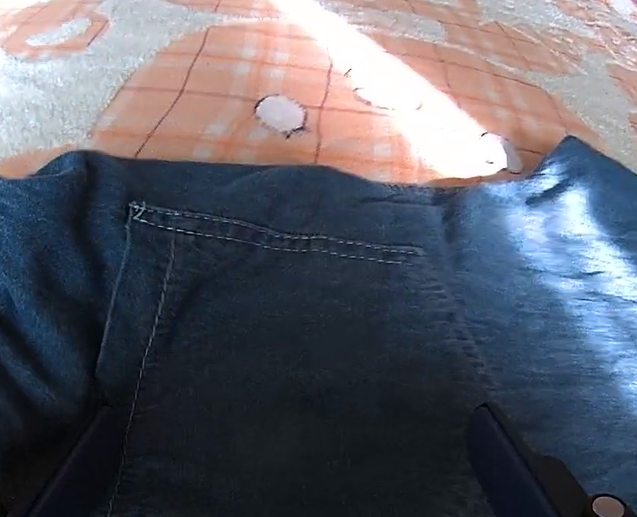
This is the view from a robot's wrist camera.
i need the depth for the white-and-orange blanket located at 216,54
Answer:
I'd estimate 25.3 cm.
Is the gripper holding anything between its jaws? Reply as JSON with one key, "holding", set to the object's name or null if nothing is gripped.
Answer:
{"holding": null}
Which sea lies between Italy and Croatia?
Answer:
The Adriatic Sea
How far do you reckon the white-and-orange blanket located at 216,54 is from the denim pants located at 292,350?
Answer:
I get 20.1 cm.
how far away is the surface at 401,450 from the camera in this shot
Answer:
Maybe 11.6 cm.
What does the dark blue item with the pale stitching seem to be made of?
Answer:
Denim fabric
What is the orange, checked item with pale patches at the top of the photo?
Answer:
A blanket or bed cover
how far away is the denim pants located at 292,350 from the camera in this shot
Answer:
Approximately 12.4 cm.
